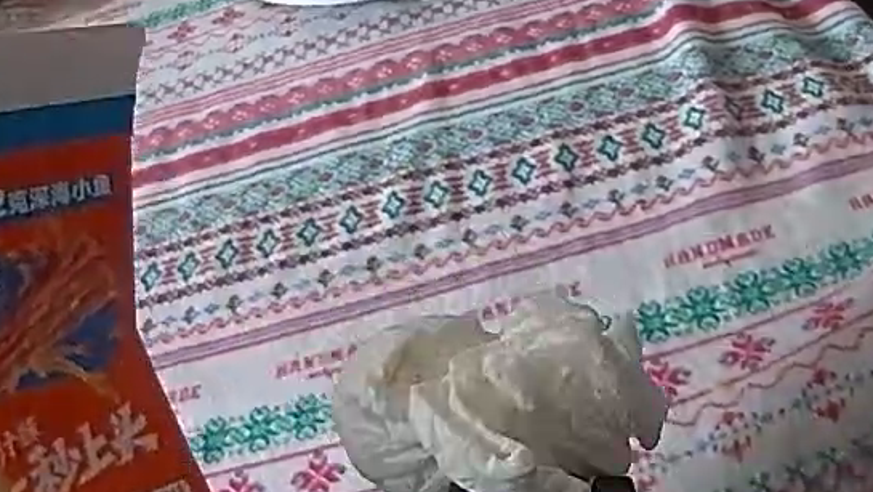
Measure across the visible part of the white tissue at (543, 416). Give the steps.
Physical span ≈ 4.6 cm
Endpoints: (351, 459), (659, 391)
Apparent span = √((659 − 351)² + (459 − 391)²) = 315 px
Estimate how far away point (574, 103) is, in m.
0.41
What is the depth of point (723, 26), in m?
0.43
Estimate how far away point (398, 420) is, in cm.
13.6
